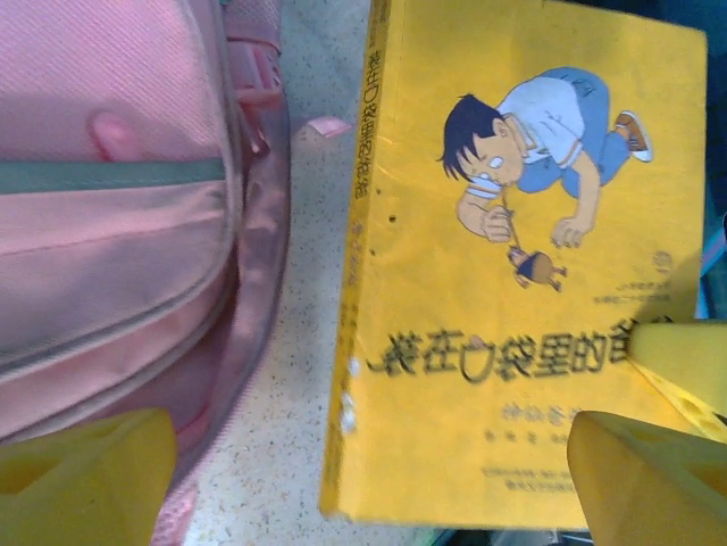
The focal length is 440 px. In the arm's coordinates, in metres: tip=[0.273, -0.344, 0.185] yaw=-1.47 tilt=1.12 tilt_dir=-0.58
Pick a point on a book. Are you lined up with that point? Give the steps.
Book: at (511, 286)
Going straight down, the gripper lands at: (64, 417)
Error right in the picture ≈ 0.081 m
Error up in the picture ≈ 0.050 m
Picture right, in the arm's axes = (cos(yaw), sin(yaw)) = (cos(-1.47), sin(-1.47)) = (0.101, -0.995)
Picture up, in the arm's axes = (-sin(yaw), cos(yaw)) = (0.995, 0.101)
Move = error right · picture right + error up · picture up = 0.081 · (0.101, -0.995) + 0.050 · (0.995, 0.101) = (0.058, -0.076) m
Target = tip + move = (0.273, -0.344) + (0.058, -0.076) = (0.331, -0.420) m
Distance to move = √(0.058² + (-0.076)²) = 0.096 m
Lined up (within 0.02 m)? 0.096 ≥ 0.02, so no
